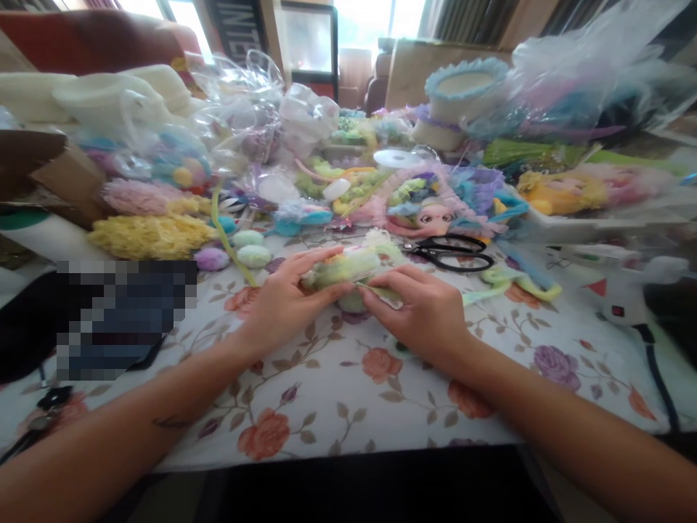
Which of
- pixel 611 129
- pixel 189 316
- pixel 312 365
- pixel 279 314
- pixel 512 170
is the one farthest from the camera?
pixel 512 170

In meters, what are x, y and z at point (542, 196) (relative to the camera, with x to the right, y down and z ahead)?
(0.303, -0.134, 0.342)

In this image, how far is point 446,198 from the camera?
34.9cm

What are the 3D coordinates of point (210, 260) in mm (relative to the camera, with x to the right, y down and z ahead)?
(-170, -2, 290)

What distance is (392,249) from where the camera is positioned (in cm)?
28.6

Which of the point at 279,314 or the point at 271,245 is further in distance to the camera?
the point at 271,245

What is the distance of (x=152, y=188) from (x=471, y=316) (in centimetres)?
43.7

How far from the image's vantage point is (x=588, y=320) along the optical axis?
10.55 inches

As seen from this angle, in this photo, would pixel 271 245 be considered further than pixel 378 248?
Yes

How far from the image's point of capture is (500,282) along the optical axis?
297 millimetres

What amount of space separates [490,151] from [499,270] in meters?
0.327

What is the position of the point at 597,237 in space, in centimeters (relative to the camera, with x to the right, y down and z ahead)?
(42.1, -5.3, 36.4)

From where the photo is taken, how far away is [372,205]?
0.353 meters

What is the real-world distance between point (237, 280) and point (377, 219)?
0.739 ft

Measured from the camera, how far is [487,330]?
0.827 ft

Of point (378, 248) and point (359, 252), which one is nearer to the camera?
point (359, 252)

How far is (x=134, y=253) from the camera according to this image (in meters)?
0.277

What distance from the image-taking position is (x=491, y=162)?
432mm

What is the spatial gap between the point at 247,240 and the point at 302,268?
0.477 ft

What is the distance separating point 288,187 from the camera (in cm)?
40.3

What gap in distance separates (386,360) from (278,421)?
113mm

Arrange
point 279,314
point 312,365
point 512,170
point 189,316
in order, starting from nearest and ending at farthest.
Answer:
1. point 279,314
2. point 312,365
3. point 189,316
4. point 512,170

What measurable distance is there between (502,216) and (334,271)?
0.283 metres
